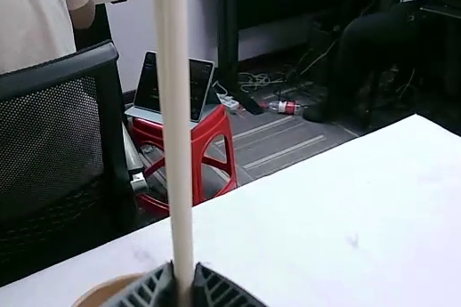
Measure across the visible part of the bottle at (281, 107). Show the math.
Actual size ≈ 16.1 cm
Opposite edges: (268, 107), (302, 107)
Size in the image = 302 − 268 = 34 px
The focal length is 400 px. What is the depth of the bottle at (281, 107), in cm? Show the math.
Distance from the camera = focal length × actual size ÷ size in the image = 400 × 16.1 ÷ 34 = 189.4 cm
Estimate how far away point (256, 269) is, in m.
0.424
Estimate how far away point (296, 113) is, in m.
1.927
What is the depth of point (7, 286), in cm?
42.2
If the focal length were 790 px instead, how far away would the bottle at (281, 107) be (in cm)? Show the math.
Distance from the camera = focal length × actual size ÷ size in the image = 790 × 16.1 ÷ 34 = 374.1 cm
